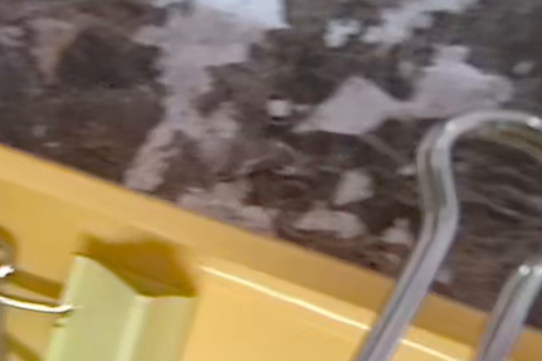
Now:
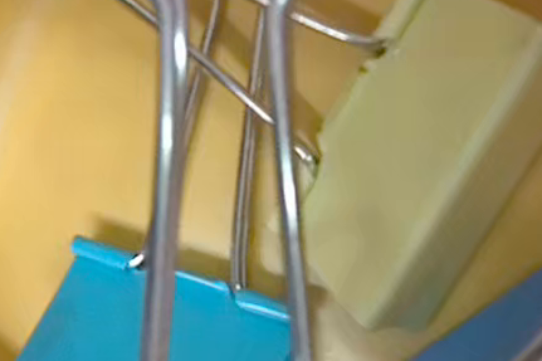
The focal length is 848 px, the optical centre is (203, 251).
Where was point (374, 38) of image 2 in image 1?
[59, 308]
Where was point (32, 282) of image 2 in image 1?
out of view
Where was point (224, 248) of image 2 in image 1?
out of view
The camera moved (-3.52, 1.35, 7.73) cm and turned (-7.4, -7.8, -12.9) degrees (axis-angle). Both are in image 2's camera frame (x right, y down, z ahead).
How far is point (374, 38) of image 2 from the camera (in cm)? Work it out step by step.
Match in image 1: (59, 308)
Lens distortion: small, but non-square pixels can throw off triangulation
Depth ≈ 14.7 cm
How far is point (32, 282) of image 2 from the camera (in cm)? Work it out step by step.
Match in image 1: out of view, so can't triangulate
Depth ≈ 18.6 cm
